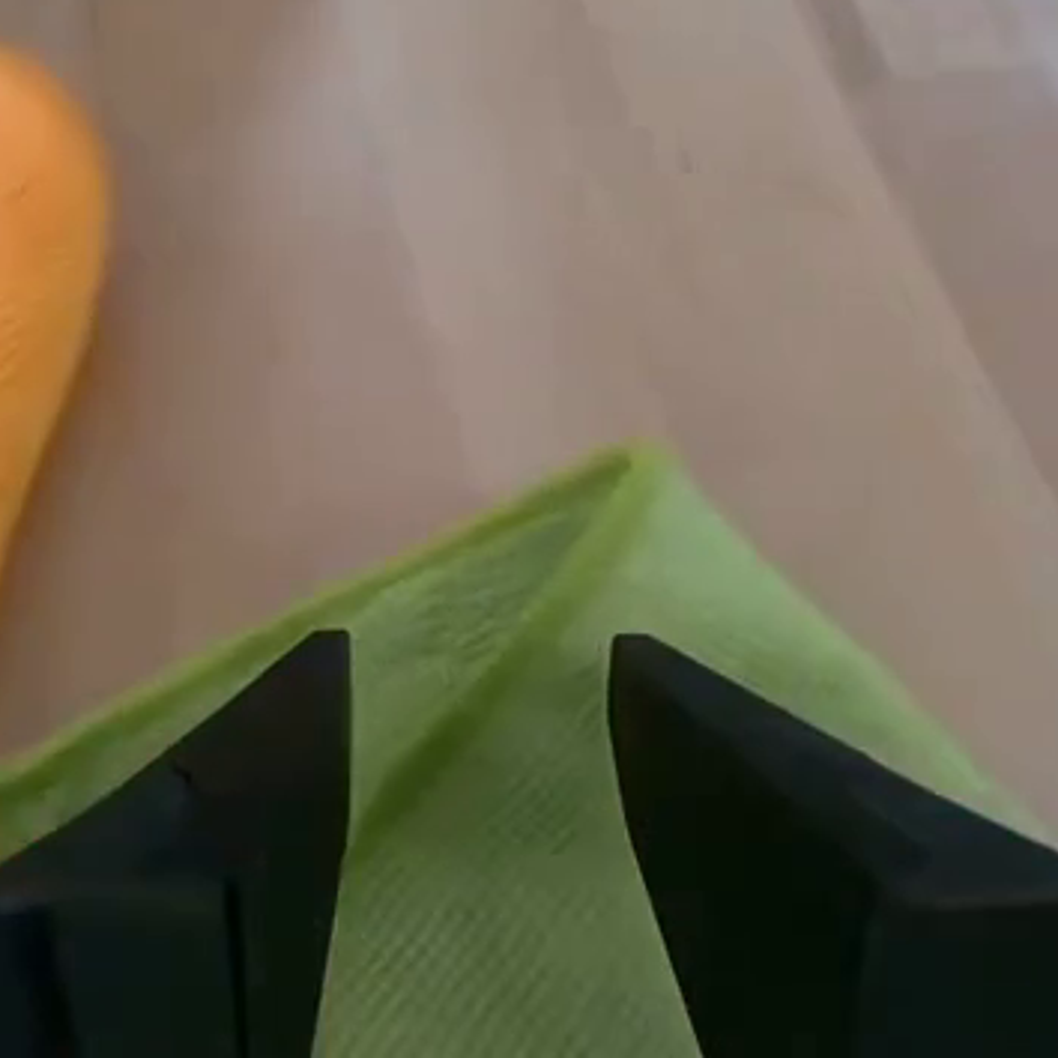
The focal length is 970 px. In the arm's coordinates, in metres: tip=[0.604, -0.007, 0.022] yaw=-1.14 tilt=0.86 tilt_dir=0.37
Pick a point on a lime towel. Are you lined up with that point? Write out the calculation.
Lime towel: pixel (500, 763)
Spot straight below the gripper: (478, 729)
Error right in the picture ≈ 0.003 m
Error up in the picture ≈ -0.005 m
Picture right, in the arm's axes = (cos(yaw), sin(yaw)) = (cos(-1.14), sin(-1.14)) = (0.418, -0.909)
Picture up, in the arm's axes = (-sin(yaw), cos(yaw)) = (0.909, 0.418)
Move = error right · picture right + error up · picture up = 0.003 · (0.418, -0.909) + (-0.005) · (0.909, 0.418) = (-0.003, -0.005) m
New position = tip + move = (0.604, -0.007) + (-0.003, -0.005) = (0.601, -0.012) m
Length of the move = √((-0.003)² + (-0.005)²) = 0.006 m
Lined up (within 0.02 m)? 0.006 < 0.02, so yes
